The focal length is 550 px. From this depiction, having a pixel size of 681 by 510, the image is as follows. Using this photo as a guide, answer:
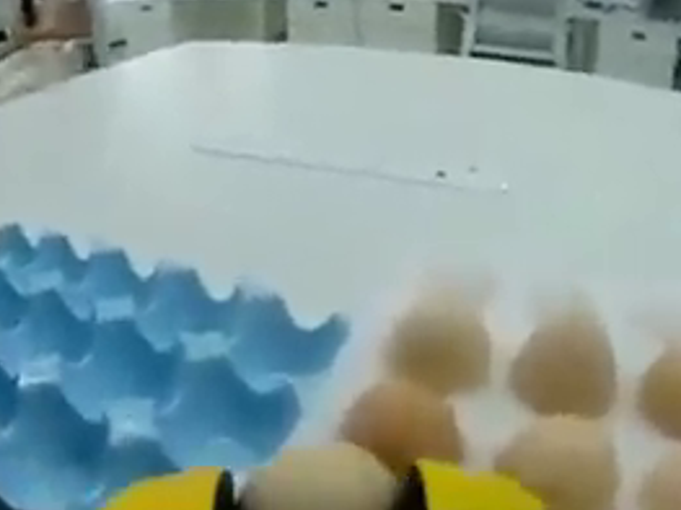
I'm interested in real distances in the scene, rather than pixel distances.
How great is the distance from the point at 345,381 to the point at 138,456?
0.078m

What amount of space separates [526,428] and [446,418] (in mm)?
27

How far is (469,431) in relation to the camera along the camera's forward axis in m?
0.175

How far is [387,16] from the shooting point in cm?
239.2

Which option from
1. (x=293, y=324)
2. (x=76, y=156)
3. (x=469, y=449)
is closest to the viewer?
(x=469, y=449)

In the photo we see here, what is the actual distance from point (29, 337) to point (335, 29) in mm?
2562

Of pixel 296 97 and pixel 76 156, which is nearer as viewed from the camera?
pixel 76 156

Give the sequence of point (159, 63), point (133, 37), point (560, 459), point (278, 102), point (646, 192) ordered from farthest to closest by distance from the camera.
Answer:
1. point (133, 37)
2. point (159, 63)
3. point (278, 102)
4. point (646, 192)
5. point (560, 459)

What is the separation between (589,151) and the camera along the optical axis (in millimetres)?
507

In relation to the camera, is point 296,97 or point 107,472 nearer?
point 107,472

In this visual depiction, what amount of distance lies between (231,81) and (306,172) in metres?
0.378

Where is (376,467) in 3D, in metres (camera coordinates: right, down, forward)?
(0.008, 0.047, 0.113)

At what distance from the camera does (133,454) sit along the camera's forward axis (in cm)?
16.4

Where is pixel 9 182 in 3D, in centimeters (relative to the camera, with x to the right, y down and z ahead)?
(-31.0, -6.4, 43.9)

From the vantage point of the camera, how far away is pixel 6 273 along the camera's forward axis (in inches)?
9.71

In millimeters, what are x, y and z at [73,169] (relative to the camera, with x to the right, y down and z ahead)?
(-250, -77, 461)

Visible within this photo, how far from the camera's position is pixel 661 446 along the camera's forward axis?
0.516ft

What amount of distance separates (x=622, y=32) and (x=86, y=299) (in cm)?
250.1

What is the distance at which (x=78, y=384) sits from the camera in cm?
19.2

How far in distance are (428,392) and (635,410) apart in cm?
8.3

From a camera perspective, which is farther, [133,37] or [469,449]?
[133,37]

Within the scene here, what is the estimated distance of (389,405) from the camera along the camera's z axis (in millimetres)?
166

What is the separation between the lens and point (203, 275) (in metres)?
0.313
